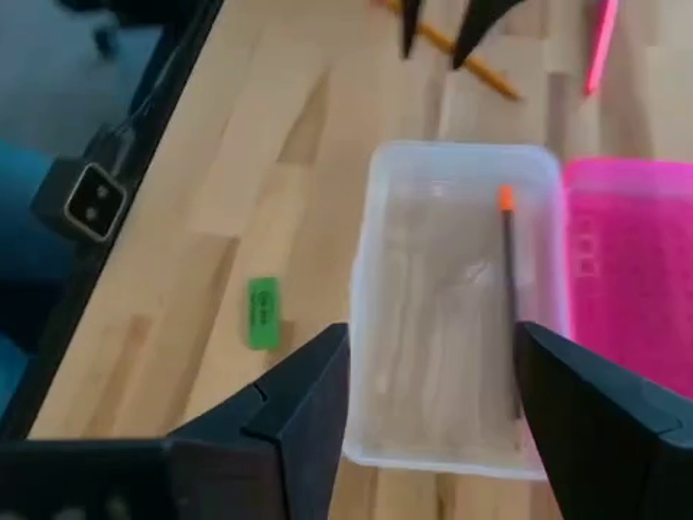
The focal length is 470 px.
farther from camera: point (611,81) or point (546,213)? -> point (611,81)
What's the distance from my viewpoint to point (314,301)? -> 33.1 cm
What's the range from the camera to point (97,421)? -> 31.3 cm
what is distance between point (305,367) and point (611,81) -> 42.9 cm
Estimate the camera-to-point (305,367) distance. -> 8.1 cm
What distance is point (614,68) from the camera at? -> 39.5 cm
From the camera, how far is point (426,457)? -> 27.9 cm
